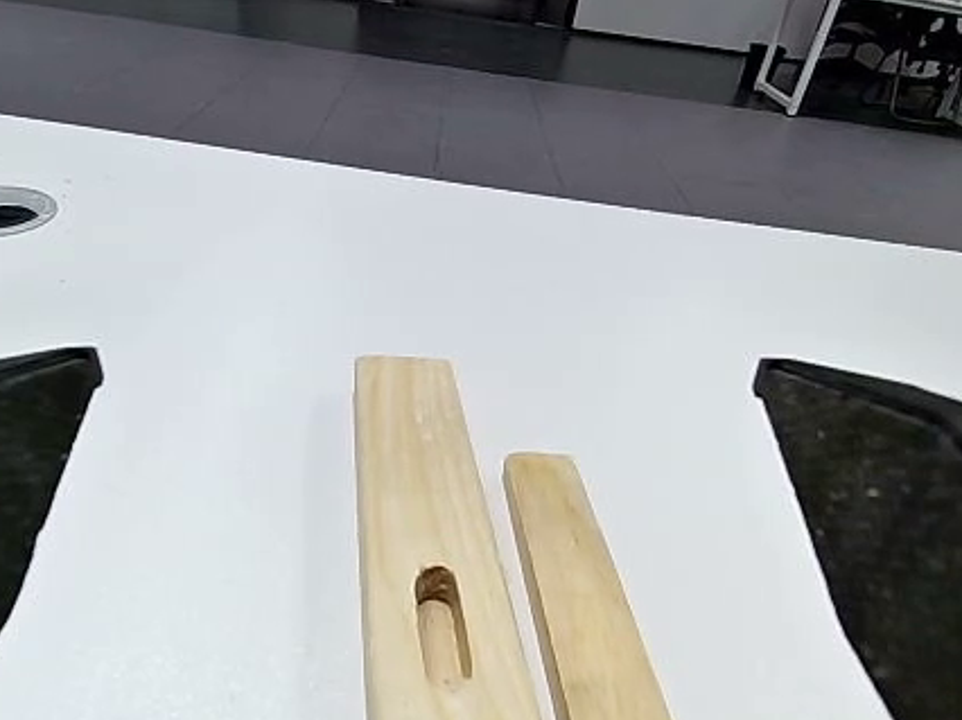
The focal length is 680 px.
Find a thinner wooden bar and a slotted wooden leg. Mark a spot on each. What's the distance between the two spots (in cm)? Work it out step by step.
Thinner wooden bar: pixel (592, 642), depth ≈ 17.0 cm
Slotted wooden leg: pixel (436, 642), depth ≈ 16.1 cm
Offset in the image plane ≈ 3.9 cm
Depth offset = 17.0 − 16.1 = 0.9 cm
Total distance = √(offset in the image plane² + depth offset²) = √(3.9² + 0.9²) = 4.0 cm
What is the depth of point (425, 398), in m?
0.23
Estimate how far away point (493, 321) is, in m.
0.32
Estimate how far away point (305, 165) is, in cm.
45.0
